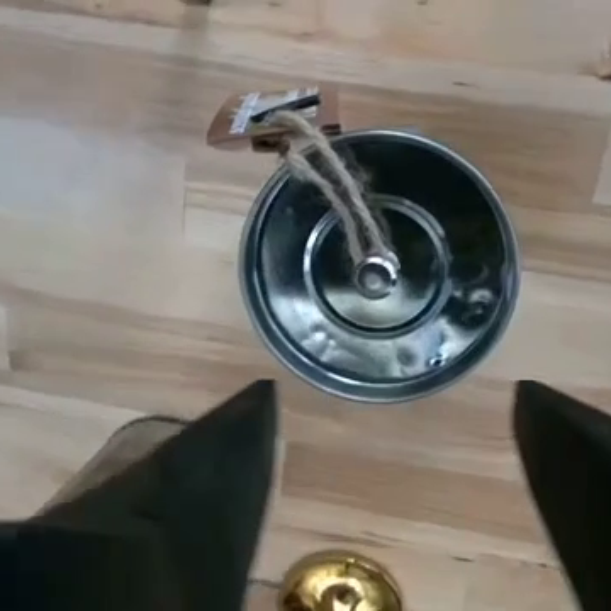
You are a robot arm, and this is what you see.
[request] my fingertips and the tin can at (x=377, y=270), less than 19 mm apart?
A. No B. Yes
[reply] A
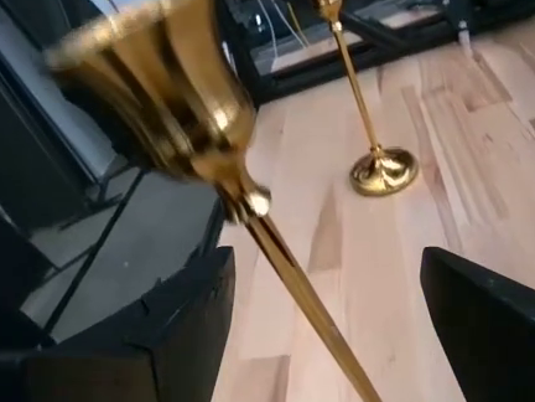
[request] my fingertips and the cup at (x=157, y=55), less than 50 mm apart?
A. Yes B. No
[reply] B
